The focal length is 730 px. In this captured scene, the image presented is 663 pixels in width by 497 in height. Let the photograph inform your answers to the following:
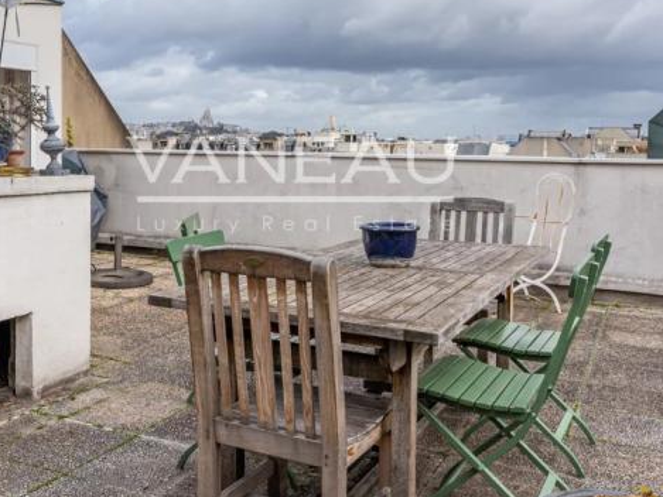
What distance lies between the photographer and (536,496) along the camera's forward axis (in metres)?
2.98

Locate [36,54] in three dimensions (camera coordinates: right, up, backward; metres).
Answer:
(-3.16, 2.09, -7.46)

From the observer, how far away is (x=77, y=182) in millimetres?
3988

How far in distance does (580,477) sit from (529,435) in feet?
1.82

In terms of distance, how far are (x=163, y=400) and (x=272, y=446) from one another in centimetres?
175

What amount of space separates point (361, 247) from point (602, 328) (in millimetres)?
2306

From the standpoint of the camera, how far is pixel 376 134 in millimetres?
8508

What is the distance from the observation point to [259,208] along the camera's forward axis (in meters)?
7.93

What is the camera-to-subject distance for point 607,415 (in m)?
3.83

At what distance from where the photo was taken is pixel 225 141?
8.51 meters

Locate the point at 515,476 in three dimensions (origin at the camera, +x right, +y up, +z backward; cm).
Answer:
(74, -92, -315)

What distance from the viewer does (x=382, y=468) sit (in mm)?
2630

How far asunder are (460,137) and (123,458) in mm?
5943

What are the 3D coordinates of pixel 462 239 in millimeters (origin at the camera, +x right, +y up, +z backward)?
(921, 90, -5287)

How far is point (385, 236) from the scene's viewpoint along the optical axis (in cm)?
369

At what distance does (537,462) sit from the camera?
9.36 feet
